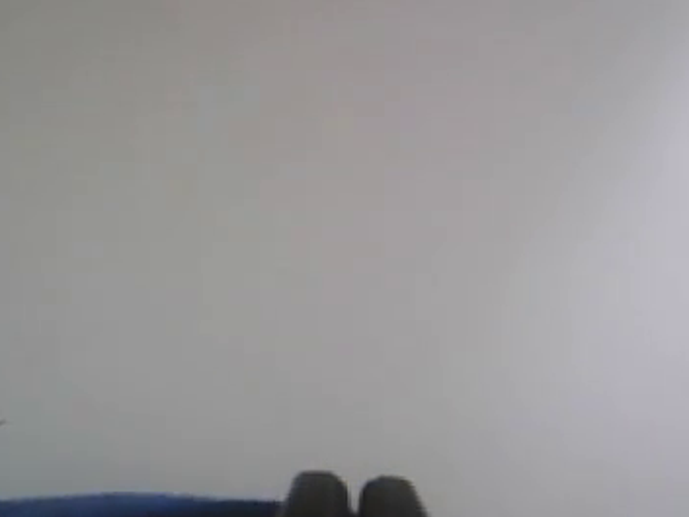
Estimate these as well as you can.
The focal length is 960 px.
| the spot at 121,59 minus the spot at 485,478 depth (inches) | 4 |
| real distance the spot at 287,225 to the spot at 121,59 (inches) | 5 |
| the spot at 313,119 distance from viewpoint (inches) | 19 |
| the spot at 514,110 depth estimate (inches) | 19 |
| the spot at 436,469 → the spot at 654,389 length (inches) | 4 |
| the spot at 287,225 distance from viewpoint (inches) | 17 |
| the spot at 436,469 camera depth (inches) | 15 |
